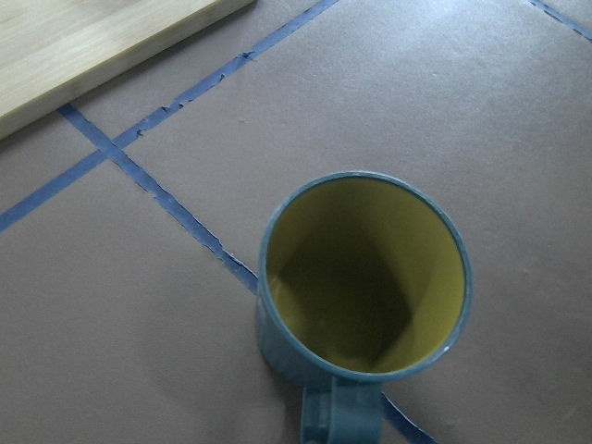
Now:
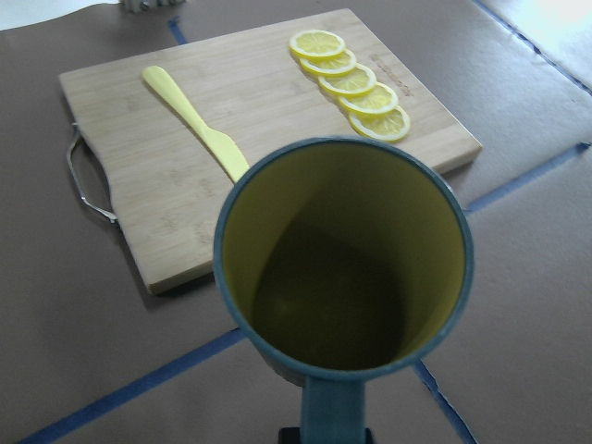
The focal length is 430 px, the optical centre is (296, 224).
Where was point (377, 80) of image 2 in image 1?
out of view
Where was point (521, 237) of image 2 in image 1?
[314, 69]
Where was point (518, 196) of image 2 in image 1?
[309, 27]
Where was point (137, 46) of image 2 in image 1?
out of view
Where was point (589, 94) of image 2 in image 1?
out of view
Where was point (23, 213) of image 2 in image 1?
out of view
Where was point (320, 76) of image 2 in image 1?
out of view
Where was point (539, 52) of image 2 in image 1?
out of view
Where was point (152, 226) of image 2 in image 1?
out of view
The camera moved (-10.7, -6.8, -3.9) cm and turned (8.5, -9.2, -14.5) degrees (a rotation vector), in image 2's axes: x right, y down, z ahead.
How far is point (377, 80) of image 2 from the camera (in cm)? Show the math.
In image 1: out of view, so can't triangulate
Depth by eye ≈ 44.6 cm
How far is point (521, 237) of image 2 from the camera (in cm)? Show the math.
In image 1: (314, 69)
Lens distortion: small
Corrected for the turn = (314, 69) rotated by (-8.5, 9.2, 14.5) degrees = (412, 152)
Shift in x = 412 - 521 = -109 px
Pixels from centre = 412 - 296 = 116 px
Depth = (focal length · move right - pixels from centre · move ahead) / shift = (430 · (-10.7) - 116 · (-3.9)) / (-109) = (-4601 - (-452.4)) / (-109) = -4148.6 / (-109) = 38.1 cm
